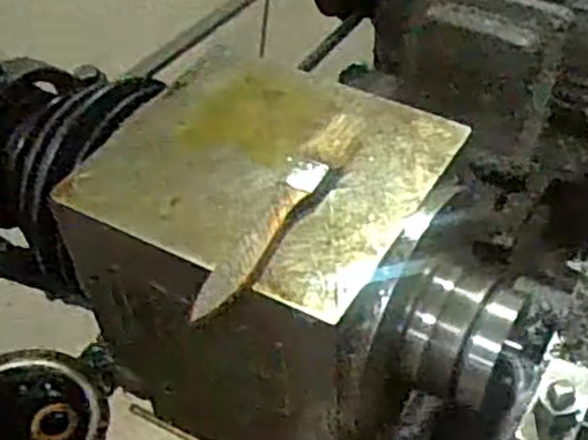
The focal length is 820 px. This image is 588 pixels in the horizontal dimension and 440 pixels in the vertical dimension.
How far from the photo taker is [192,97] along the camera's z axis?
0.48m

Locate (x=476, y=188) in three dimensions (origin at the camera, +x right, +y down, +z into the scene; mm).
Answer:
(157, -27, 700)

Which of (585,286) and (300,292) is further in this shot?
(585,286)

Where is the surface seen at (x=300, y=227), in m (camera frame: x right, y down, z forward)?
(0.004, 0.004, 0.408)

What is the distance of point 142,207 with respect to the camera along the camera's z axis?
16.52 inches

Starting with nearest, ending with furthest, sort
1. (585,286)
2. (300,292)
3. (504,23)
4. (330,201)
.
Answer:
(300,292), (330,201), (585,286), (504,23)

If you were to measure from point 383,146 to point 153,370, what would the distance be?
0.22 meters

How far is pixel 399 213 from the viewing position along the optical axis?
41.4cm

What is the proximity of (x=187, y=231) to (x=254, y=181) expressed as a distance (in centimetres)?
4.9

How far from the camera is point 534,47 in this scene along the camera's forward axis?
0.59 meters

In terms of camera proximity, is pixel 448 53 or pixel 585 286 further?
pixel 448 53

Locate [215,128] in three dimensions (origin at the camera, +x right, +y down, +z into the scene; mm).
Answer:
(-43, -50, 464)

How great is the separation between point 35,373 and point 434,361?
376 millimetres

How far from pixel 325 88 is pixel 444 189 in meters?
0.10

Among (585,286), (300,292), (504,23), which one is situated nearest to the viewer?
(300,292)

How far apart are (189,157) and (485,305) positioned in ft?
0.58

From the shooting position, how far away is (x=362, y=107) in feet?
1.54

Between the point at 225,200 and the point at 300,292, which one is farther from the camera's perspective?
the point at 225,200

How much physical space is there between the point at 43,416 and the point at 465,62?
428 mm

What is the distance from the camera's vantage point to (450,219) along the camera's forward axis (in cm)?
43.0

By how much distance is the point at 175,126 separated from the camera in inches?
18.31

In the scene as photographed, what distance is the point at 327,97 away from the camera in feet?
1.57

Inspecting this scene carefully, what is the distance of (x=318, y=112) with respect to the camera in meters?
0.47
